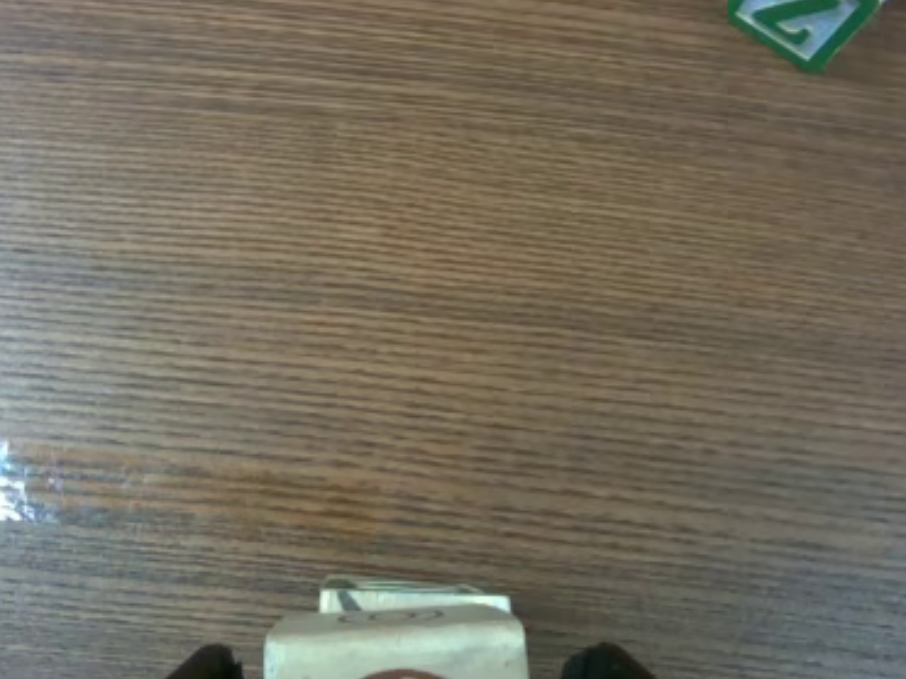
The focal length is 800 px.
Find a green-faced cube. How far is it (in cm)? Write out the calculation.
Location: (802, 6)
Opposite edges: (731, 18), (868, 18)
Size in pixels = 868 - 731 = 137 px
True size ≈ 3.3 cm
Distance = focal length * true size / size in pixels = 800 * 3.3 / 137 = 19.3 cm
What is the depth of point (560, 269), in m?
0.20
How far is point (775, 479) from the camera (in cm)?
19.2
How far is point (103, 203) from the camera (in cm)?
19.2
